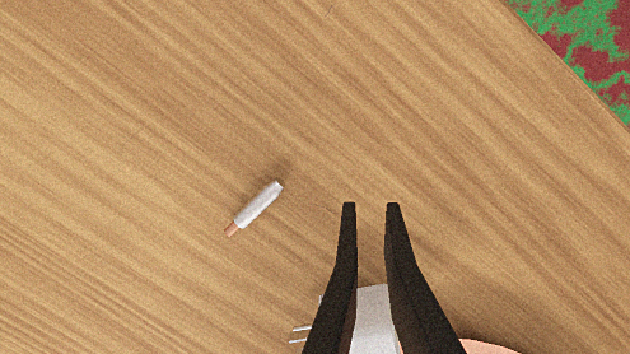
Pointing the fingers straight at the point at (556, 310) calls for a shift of 4.7 in to the right and 4.7 in down.
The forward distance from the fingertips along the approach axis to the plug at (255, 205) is 3.1 in.
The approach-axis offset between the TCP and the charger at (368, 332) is 2.1 in.
